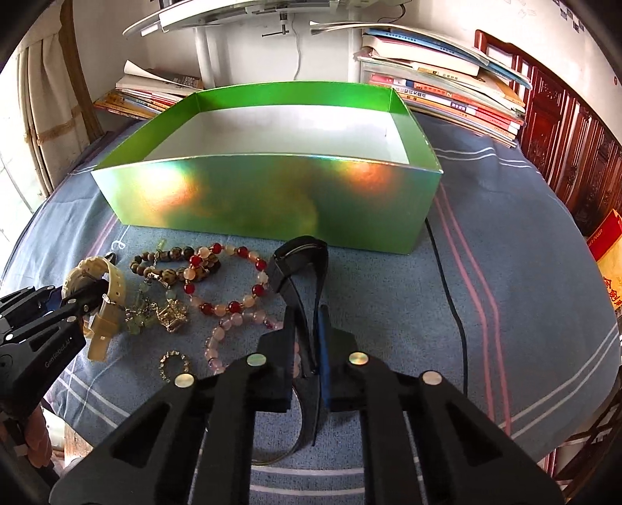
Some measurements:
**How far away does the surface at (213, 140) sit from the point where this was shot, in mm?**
approx. 293 millimetres

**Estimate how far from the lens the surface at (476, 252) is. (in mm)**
approx. 164 millimetres

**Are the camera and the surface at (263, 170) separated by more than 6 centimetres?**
yep

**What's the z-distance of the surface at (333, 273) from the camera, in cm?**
approx. 16.0 centimetres

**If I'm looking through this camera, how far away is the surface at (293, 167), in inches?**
approx. 4.8 inches

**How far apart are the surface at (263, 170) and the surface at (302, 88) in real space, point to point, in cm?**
approx. 19.8 centimetres

